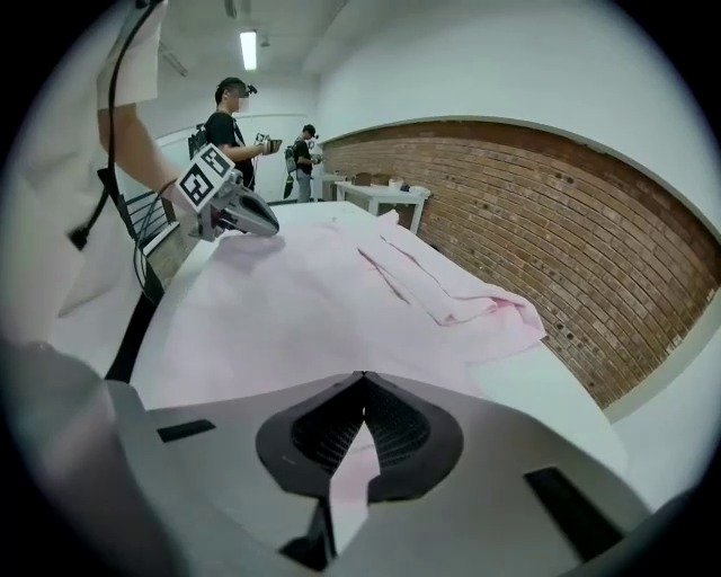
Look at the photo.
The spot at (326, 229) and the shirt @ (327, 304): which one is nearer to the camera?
shirt @ (327, 304)

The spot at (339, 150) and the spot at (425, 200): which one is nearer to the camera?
spot at (425, 200)

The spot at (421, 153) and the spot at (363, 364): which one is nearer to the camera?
spot at (363, 364)

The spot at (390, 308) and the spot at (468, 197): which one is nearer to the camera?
spot at (390, 308)

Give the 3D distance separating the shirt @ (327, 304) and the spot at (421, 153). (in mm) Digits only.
1753

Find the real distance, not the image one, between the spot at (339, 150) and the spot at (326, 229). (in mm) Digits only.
3253

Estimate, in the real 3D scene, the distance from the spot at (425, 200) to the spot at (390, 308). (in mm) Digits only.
1558

